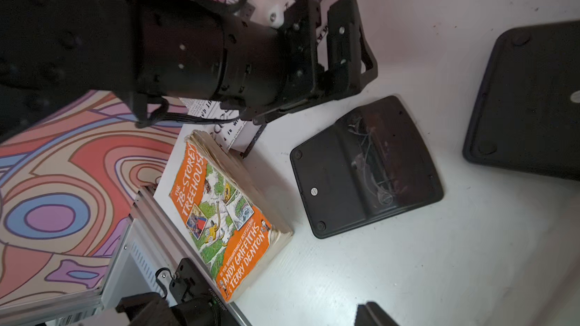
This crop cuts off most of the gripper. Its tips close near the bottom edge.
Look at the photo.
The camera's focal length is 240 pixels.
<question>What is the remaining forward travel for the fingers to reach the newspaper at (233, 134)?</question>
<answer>27.4 cm</answer>
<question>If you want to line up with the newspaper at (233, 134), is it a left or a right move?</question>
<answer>left</answer>
